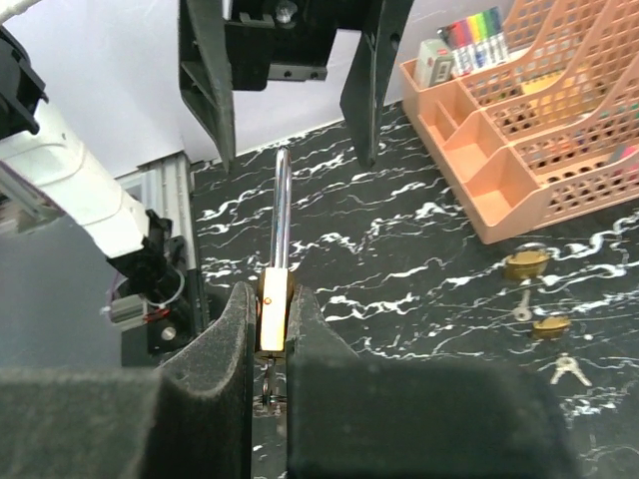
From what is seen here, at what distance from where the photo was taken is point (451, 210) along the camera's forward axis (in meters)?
0.65

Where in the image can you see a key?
(268, 384)

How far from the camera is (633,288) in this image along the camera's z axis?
53.0cm

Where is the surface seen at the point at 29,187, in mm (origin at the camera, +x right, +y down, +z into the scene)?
(-534, -97, 769)

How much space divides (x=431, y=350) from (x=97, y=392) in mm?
535

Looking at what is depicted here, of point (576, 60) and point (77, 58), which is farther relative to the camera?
point (77, 58)

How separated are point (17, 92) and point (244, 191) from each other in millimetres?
410

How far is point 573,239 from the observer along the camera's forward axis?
582mm

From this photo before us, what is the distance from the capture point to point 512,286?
0.56 m

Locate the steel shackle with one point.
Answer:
(281, 205)

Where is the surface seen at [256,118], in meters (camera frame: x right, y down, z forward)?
(-0.121, -0.229, 0.816)

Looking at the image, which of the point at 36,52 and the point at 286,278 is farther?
the point at 36,52

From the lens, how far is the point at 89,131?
742mm

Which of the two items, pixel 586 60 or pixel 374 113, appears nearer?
pixel 374 113

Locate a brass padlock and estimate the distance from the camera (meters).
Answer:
[275,304], 0.129 meters

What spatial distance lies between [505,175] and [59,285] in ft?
2.37

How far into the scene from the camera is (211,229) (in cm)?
71.3

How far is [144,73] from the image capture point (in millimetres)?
690

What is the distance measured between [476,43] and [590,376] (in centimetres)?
52.1

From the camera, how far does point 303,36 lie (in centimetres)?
29.1
